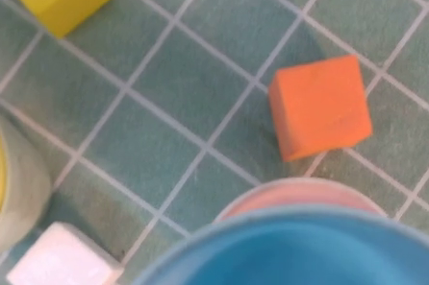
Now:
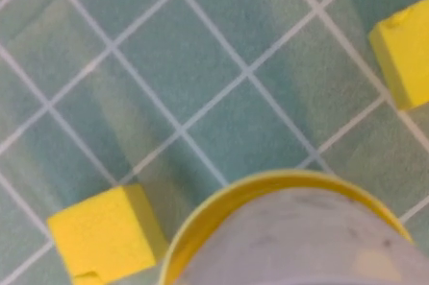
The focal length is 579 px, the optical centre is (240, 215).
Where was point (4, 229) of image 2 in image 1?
out of view
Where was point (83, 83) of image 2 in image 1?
out of view
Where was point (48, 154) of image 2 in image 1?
out of view
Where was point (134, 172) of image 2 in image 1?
out of view
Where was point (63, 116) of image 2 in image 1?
out of view
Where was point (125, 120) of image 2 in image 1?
out of view
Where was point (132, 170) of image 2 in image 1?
out of view
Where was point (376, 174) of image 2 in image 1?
[50, 100]
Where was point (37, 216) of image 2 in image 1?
out of view
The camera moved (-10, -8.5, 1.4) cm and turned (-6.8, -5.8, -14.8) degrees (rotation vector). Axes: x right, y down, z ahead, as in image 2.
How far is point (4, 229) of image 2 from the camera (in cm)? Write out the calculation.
In image 1: out of view, so can't triangulate
Depth by eye ≈ 27.2 cm
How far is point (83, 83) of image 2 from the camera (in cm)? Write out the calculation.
In image 1: out of view, so can't triangulate
Depth by eye ≈ 26.1 cm
